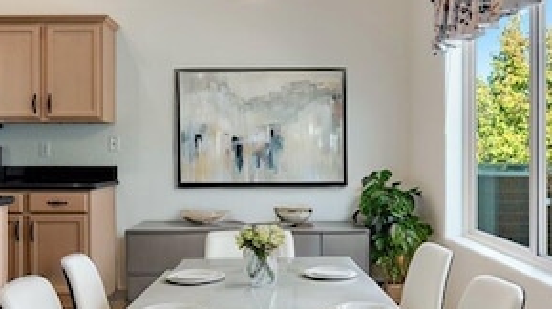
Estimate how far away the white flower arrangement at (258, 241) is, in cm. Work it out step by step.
Endpoints: (235, 241), (286, 241)
Physical size ≈ 17.9 cm
Apparent size = 286 - 235 = 51 px
Focal length ≈ 580 px
Distance = focal length * physical size / apparent size = 580 * 17.9 / 51 = 203.6 cm
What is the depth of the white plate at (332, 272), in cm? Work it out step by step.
Endpoints: (301, 273), (357, 273)
Physical size ≈ 22.4 cm
Apparent size = 357 - 301 = 56 px
Distance = focal length * physical size / apparent size = 580 * 22.4 / 56 = 232.0 cm
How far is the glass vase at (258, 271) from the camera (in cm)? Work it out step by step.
Endpoints: (254, 251), (254, 287)
Physical size ≈ 13.1 cm
Apparent size = 287 - 251 = 36 px
Distance = focal length * physical size / apparent size = 580 * 13.1 / 36 = 211.1 cm
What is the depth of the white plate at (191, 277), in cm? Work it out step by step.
Endpoints: (164, 277), (225, 276)
Physical size ≈ 23.8 cm
Apparent size = sqrt((225 - 164)^2 + (277 - 276)^2) = 61 px
Distance = focal length * physical size / apparent size = 580 * 23.8 / 61 = 226.3 cm
